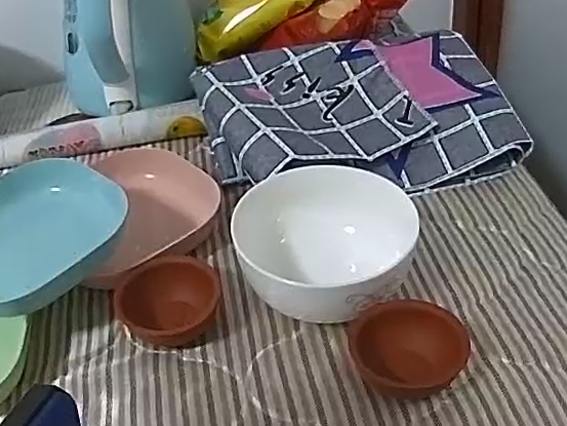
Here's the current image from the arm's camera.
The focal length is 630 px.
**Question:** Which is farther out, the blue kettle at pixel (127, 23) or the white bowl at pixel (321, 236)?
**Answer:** The blue kettle.

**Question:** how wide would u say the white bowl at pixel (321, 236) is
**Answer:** About 4.6 in.

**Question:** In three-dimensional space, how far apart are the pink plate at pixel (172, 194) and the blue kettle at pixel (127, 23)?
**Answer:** About 7.0 in.

